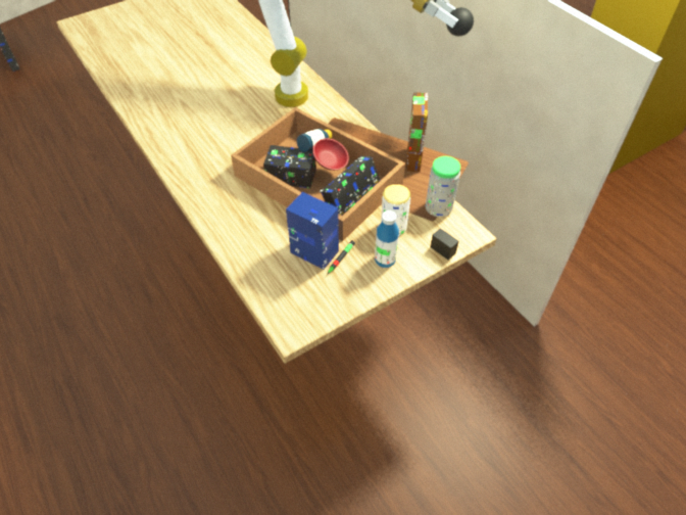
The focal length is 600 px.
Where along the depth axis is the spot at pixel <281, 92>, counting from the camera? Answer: 1.82 m
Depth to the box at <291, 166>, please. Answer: 1.56 m
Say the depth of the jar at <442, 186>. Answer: 1.46 m
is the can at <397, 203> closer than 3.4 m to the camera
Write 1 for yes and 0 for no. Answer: 1
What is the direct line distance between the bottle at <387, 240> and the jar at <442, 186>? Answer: 0.21 m
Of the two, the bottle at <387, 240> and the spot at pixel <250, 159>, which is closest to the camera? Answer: The bottle at <387, 240>
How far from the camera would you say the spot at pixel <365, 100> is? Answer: 2.47 m
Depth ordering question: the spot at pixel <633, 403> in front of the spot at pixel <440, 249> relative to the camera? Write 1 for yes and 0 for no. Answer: 0
